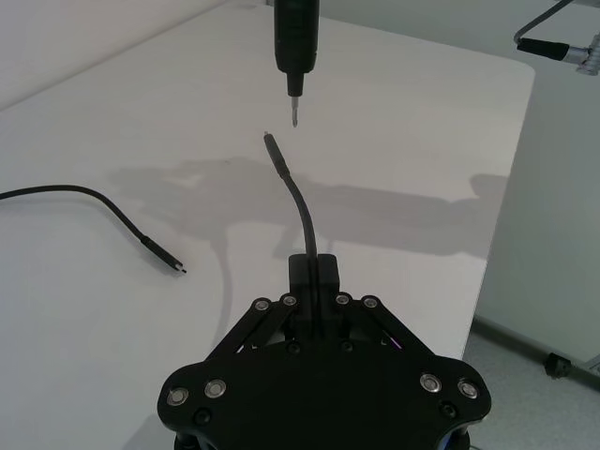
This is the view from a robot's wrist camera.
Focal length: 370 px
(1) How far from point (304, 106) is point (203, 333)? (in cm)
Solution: Approx. 29.9 cm
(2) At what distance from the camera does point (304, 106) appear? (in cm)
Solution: Approx. 44.0 cm
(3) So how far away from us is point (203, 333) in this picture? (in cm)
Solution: Approx. 24.1 cm
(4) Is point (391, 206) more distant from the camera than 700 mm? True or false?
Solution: False
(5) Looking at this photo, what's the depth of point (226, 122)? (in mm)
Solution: Approx. 415 mm
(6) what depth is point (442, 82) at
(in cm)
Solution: Approx. 49.5 cm
